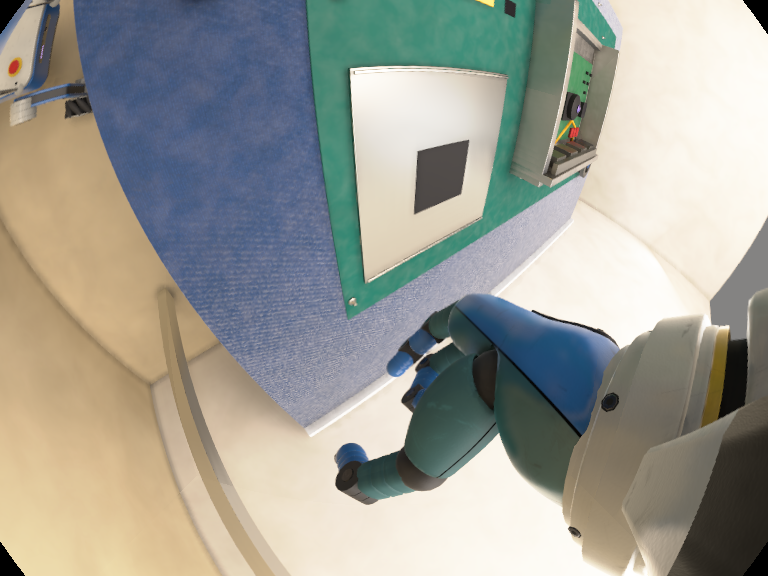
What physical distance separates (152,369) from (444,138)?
1.711 meters

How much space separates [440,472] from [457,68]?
2.094 feet

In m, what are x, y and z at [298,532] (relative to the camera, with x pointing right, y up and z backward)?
(-0.338, -0.967, -0.758)

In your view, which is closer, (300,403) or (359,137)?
(359,137)

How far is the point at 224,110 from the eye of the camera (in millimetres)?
269

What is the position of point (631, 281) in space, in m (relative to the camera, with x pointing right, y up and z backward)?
(2.044, 0.054, -1.646)

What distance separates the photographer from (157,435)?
926 millimetres

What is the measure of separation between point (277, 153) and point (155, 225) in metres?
0.210

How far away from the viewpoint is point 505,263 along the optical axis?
1395mm

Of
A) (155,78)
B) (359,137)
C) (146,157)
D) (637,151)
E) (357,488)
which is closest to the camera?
(357,488)

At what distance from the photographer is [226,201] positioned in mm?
352

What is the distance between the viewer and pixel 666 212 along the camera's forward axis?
165.6 centimetres

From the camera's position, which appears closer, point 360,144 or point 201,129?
point 201,129

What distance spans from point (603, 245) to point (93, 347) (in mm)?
3598

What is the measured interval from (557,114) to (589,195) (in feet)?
8.441

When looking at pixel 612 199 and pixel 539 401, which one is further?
pixel 612 199

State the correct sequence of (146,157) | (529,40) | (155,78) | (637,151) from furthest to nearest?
1. (637,151)
2. (529,40)
3. (146,157)
4. (155,78)

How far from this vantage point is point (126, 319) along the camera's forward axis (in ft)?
2.899

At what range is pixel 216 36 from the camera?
19.3 centimetres

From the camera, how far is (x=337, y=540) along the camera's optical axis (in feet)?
2.450

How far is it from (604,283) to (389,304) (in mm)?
1833

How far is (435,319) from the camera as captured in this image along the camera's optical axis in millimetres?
162

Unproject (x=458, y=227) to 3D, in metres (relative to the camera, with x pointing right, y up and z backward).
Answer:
(0.227, 0.184, -0.811)
